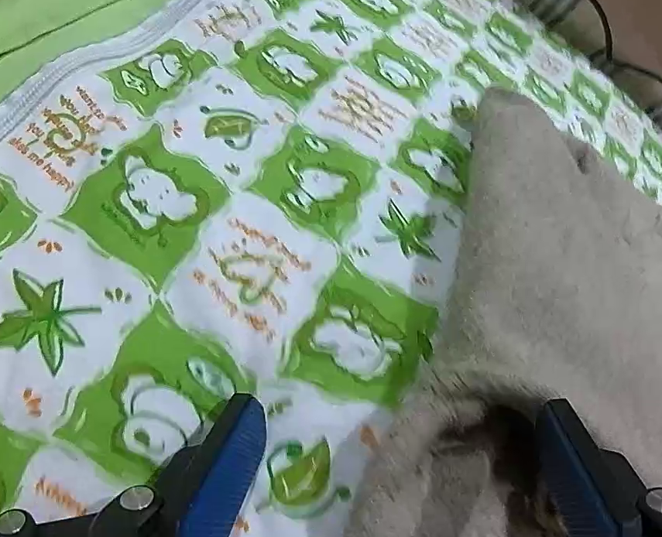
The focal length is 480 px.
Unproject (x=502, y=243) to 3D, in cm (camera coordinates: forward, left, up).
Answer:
(17.3, -6.5, 1.0)

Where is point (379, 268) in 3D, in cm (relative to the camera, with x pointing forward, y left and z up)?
(17.5, -1.8, 0.0)

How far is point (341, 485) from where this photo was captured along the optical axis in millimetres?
125

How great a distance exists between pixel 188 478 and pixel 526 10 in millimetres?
453

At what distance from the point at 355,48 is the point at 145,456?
0.719 feet

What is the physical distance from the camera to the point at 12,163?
0.420 feet

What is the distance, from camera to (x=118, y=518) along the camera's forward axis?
0.070 metres

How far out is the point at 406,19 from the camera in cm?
27.7

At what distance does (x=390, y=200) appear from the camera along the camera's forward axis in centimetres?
19.6

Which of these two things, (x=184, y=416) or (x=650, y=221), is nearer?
(x=184, y=416)

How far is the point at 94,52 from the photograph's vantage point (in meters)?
0.166

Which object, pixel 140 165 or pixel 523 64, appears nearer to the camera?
pixel 140 165

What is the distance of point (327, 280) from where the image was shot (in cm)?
16.2

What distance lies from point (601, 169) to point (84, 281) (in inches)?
11.34

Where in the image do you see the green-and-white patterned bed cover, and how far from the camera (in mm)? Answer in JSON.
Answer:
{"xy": [139, 240], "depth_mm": 137}

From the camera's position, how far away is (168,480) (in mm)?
83

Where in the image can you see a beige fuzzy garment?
(605,286)

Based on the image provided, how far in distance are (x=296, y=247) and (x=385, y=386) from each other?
0.055 metres

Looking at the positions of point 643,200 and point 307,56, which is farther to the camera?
point 643,200
